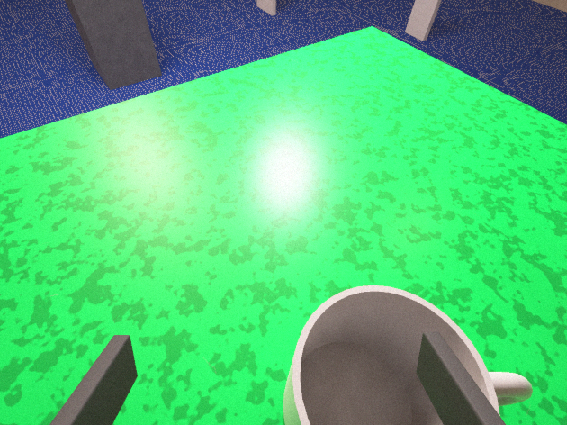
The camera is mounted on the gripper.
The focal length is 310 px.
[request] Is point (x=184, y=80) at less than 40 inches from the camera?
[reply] nope
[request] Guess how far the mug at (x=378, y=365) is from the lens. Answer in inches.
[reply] 8.0 inches
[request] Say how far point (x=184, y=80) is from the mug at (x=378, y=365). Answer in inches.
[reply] 90.2 inches
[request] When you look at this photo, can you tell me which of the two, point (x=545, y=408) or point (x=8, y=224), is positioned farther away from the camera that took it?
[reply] point (x=8, y=224)
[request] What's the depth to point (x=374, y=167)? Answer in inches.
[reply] 12.8 inches
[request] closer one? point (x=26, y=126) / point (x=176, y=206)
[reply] point (x=176, y=206)
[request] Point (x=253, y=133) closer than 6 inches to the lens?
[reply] nope
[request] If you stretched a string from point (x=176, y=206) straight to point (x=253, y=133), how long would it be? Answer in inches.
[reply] 4.9 inches
